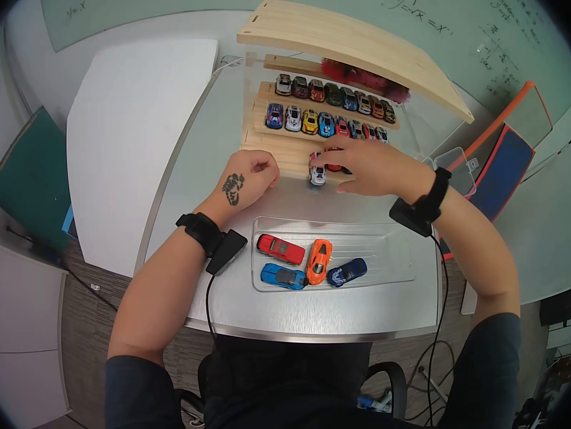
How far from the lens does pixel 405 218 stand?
0.928ft

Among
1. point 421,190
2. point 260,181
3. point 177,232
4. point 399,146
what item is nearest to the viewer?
point 421,190

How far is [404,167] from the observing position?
24.5cm

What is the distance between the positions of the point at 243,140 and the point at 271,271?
0.246m

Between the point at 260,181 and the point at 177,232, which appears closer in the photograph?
the point at 177,232

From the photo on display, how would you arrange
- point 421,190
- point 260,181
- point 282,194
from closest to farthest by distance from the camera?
point 421,190
point 260,181
point 282,194

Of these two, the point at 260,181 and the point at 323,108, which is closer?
the point at 260,181

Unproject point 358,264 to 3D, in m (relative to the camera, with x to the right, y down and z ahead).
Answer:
(0.120, 0.080, 0.339)

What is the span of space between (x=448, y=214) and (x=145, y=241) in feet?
1.453

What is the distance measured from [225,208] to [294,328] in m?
0.207

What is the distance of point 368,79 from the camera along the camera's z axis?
34.2 centimetres

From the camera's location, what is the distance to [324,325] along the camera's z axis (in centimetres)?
31.3

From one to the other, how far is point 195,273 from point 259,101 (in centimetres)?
38.2

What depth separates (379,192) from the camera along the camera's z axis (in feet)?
0.907

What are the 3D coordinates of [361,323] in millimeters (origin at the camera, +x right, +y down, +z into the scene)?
(131, 184, 325)

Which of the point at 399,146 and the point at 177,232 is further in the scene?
the point at 399,146

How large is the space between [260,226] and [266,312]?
136 millimetres

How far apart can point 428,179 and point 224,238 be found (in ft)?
0.928

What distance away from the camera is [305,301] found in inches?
12.68

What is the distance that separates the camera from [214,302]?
0.983ft

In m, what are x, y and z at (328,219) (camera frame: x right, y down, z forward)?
(0.076, 0.008, 0.382)

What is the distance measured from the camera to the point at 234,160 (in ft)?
1.019

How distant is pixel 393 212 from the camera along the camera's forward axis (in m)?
0.296
